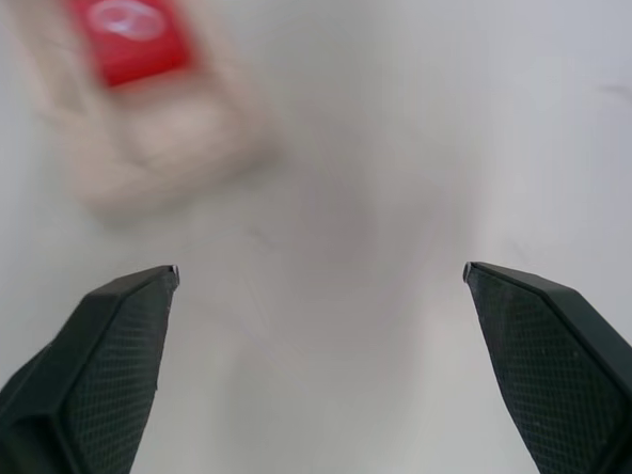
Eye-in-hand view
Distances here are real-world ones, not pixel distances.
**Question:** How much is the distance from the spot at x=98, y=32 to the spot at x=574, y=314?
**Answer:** About 14.8cm, straight-line.

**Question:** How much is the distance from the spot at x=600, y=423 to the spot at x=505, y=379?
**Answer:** About 2.5cm, straight-line.

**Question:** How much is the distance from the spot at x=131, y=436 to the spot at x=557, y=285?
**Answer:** About 8.1cm, straight-line.

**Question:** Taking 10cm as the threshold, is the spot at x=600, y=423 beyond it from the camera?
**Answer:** no

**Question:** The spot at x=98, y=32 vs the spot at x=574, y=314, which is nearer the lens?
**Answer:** The spot at x=574, y=314 is closest.

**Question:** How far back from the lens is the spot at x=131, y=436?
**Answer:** 7.3cm or so.

